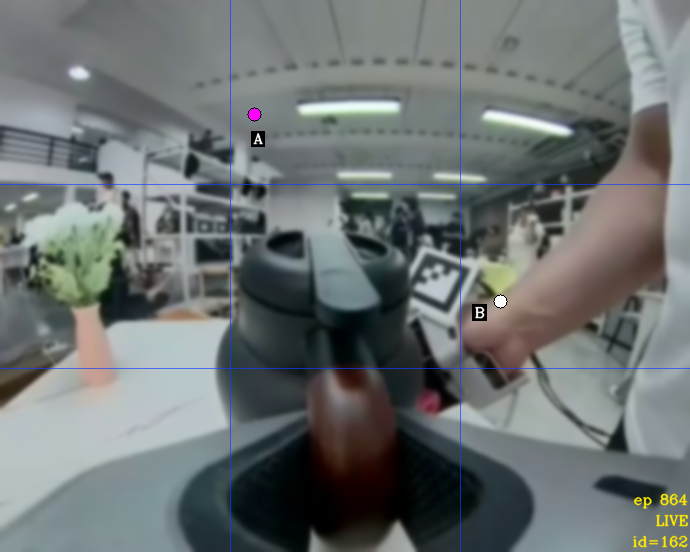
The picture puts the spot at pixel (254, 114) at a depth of 347.7 centimetres.
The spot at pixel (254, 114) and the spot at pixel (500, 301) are 439.7 centimetres apart.
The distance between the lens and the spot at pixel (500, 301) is 22.0 centimetres.
